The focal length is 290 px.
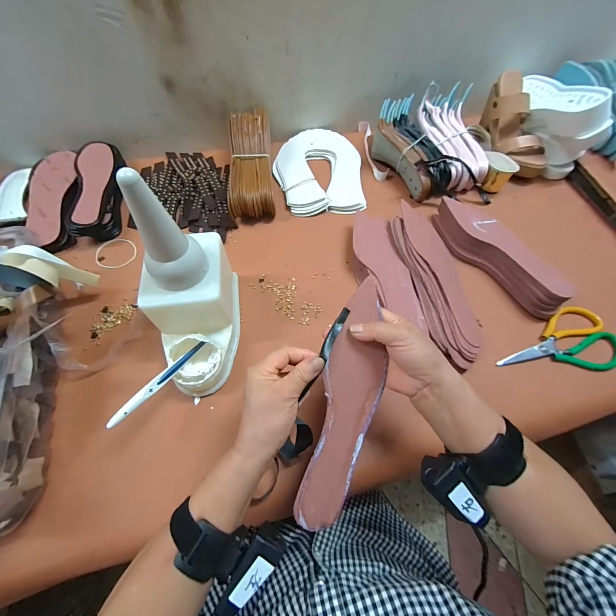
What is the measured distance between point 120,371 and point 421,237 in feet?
1.668

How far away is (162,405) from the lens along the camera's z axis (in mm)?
389

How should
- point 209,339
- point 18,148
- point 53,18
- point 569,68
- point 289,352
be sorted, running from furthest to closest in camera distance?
point 569,68, point 18,148, point 53,18, point 209,339, point 289,352

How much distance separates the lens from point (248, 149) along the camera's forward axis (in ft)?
1.826

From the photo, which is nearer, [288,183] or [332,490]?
[332,490]

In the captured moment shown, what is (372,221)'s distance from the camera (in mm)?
513

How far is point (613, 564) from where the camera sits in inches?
8.94

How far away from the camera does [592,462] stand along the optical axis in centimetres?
82.8

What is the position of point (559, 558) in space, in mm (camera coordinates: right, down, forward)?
(214, 212, 243)

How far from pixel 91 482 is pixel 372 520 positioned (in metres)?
0.381

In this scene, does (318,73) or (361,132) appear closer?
(318,73)

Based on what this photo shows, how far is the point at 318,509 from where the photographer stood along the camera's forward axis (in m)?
0.300

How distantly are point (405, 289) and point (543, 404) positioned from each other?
29.0cm

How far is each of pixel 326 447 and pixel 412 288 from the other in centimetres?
27.3

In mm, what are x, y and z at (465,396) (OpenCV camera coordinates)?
(154, 87, 279)

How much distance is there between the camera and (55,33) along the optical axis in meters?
0.448

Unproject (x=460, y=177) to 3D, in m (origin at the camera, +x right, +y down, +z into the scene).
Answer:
(0.304, -0.261, 0.570)

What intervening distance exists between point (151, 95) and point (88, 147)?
0.516 feet

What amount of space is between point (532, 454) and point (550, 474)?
0.066 feet

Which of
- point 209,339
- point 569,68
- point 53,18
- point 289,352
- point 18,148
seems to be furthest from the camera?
point 569,68

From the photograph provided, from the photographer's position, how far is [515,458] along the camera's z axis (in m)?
0.266

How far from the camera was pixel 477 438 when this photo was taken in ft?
0.887

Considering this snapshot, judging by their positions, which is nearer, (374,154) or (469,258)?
(469,258)
